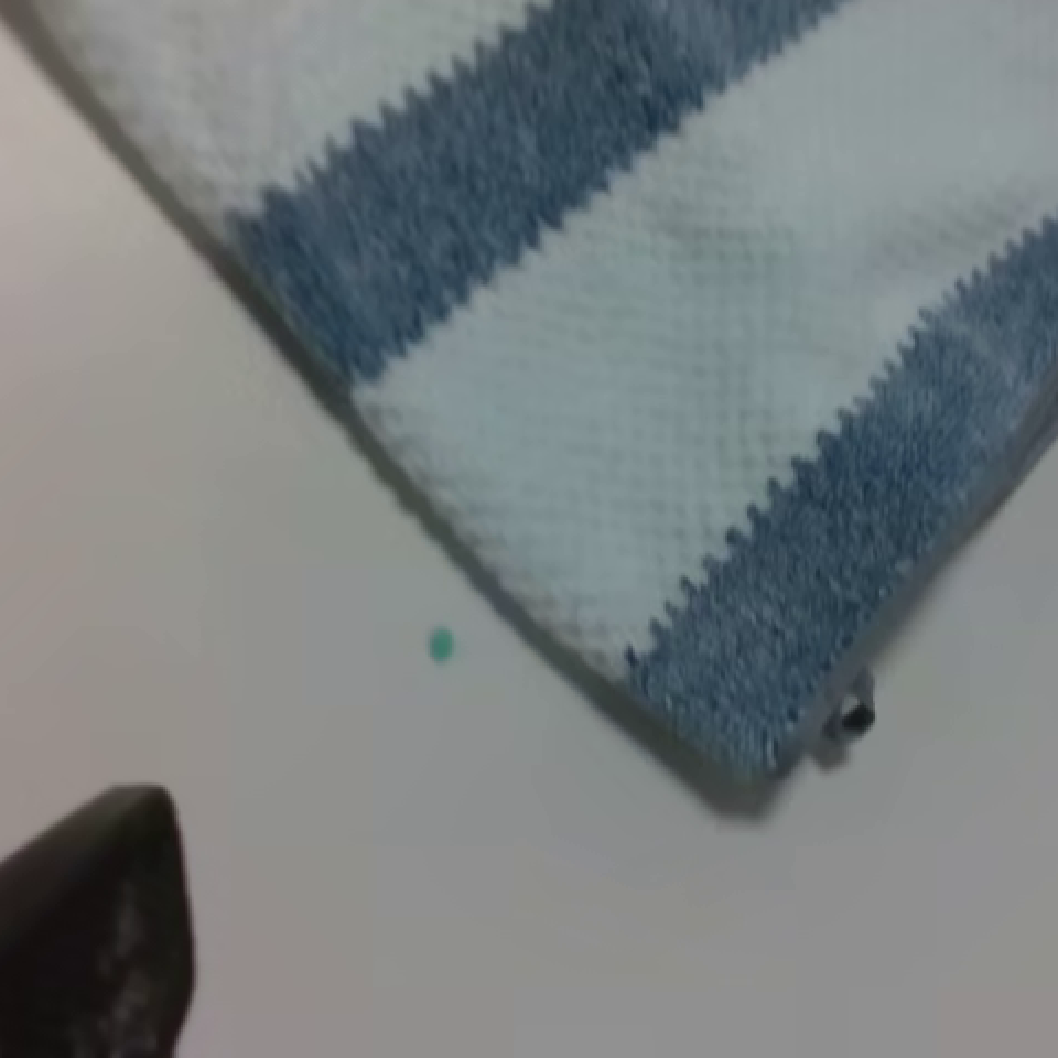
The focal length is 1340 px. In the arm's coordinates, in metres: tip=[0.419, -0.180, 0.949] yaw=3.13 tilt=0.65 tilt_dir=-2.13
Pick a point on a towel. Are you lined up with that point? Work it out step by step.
Towel: pixel (710, 298)
Where the gripper would land, going straight down: (309, 783)
Gap right in the image ≈ 0.094 m
Gap up in the image ≈ 0.121 m
Image right, in the arm's axes = (cos(yaw), sin(yaw)) = (cos(3.13), sin(3.13)) = (-1.000, 0.012)
Image up, in the arm's axes = (-sin(yaw), cos(yaw)) = (-0.012, -1.000)
Move = gap right · image right + gap up · image up = 0.094 · (-1.000, 0.012) + 0.121 · (-0.012, -1.000) = (-0.095, -0.120) m
Target = tip + move = (0.419, -0.180) + (-0.095, -0.120) = (0.324, -0.300) m
Length of the move = √((-0.095)² + (-0.120)²) = 0.153 m
Lined up (within 0.02 m)? 0.153 ≥ 0.02, so no
